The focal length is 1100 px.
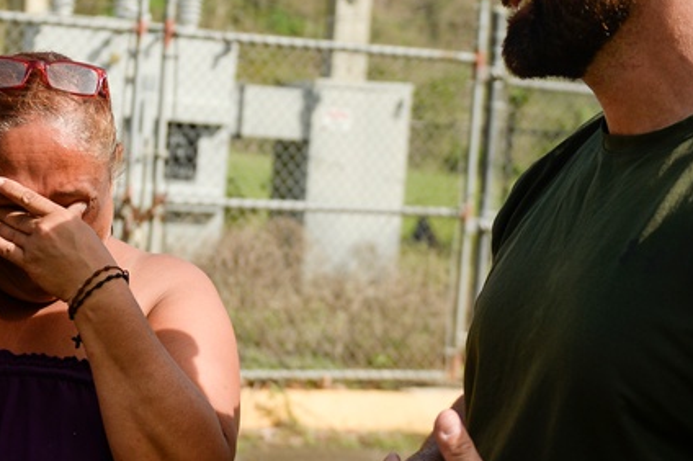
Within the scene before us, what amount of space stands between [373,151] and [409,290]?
83.1 inches

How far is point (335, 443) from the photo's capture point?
21.4 feet

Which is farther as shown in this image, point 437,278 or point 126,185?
point 437,278

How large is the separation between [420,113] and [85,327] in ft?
77.7

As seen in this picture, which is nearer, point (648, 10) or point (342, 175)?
point (648, 10)

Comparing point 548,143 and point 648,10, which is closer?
point 648,10

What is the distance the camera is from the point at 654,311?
148cm

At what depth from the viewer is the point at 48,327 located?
79.8 inches

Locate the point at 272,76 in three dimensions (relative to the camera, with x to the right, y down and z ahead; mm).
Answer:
(-974, -2021, 14227)

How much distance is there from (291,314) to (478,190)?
158 cm

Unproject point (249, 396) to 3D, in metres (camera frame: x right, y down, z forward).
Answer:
(-0.58, 0.97, 6.52)

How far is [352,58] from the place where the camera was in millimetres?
10077

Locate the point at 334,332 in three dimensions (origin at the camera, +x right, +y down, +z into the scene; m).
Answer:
(-0.10, 0.71, 7.82)

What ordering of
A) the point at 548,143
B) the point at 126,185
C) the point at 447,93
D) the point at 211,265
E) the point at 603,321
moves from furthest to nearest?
1. the point at 447,93
2. the point at 548,143
3. the point at 211,265
4. the point at 126,185
5. the point at 603,321

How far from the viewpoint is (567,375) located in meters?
1.57

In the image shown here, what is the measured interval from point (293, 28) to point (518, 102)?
30492 millimetres

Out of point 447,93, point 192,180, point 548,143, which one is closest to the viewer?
point 192,180

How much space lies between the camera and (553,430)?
1594 mm

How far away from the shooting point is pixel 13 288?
2.01 metres

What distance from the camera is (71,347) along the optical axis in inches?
79.1

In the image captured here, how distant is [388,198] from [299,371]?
3574 mm

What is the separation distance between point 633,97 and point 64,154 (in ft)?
3.30

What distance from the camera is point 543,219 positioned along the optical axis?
189 cm
